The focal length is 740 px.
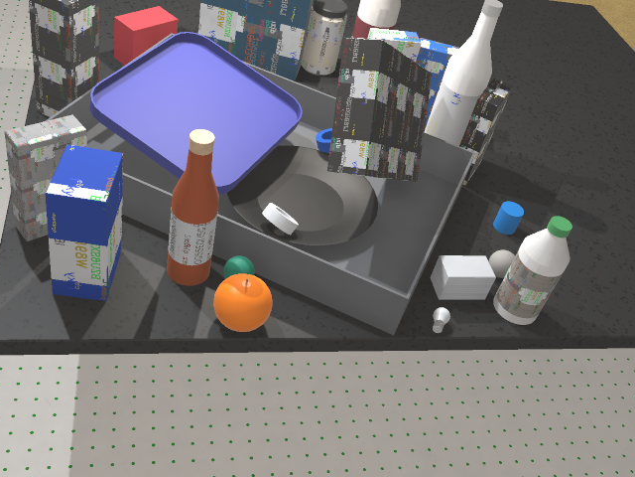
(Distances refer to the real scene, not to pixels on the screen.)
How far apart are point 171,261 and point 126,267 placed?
0.069 metres

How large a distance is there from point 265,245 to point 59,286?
0.904 ft

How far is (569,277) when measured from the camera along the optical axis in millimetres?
1188

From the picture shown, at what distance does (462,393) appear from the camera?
1812mm

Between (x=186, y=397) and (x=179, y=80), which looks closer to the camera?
(x=179, y=80)

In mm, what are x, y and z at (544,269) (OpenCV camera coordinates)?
(312, 43, 1013)

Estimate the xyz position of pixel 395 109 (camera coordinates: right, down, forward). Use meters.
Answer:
(0.115, -0.190, 1.090)

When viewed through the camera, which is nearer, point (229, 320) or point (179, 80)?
point (229, 320)

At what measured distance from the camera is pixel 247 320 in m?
0.937

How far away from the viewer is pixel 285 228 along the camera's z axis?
3.559 feet

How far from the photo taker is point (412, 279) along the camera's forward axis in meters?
1.110

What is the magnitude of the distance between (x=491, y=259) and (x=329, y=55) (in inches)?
22.63

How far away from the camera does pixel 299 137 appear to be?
1326 mm

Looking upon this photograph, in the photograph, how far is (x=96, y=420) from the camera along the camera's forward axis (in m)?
1.568

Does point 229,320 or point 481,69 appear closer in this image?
point 229,320

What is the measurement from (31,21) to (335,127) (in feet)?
1.670

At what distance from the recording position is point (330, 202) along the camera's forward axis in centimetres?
120.2
